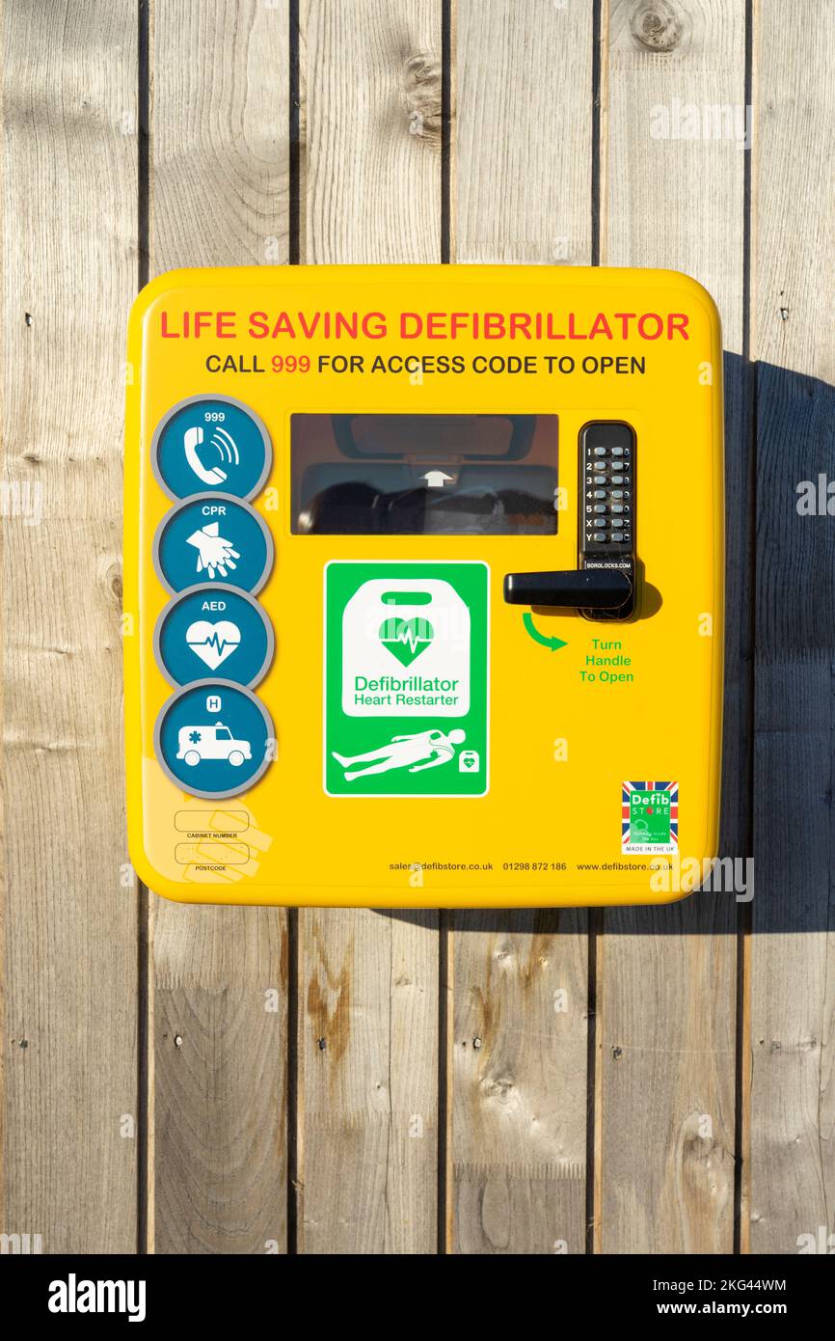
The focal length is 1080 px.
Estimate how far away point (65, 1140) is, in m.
0.972
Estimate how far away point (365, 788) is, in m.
0.782
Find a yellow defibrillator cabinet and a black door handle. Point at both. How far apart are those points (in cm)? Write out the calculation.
Yellow defibrillator cabinet: pixel (425, 588), depth ≈ 77.3 cm
Black door handle: pixel (573, 588), depth ≈ 74.9 cm
Gap across the image ≈ 10.2 cm
Depth gap = 77.3 - 74.9 = 2.4 cm
Straight-line distance = √(gap across the image² + depth gap²) = √(10.2² + 2.4²) = 10.5 cm
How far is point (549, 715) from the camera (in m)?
0.780
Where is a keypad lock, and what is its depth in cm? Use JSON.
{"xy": [595, 533], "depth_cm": 76.7}
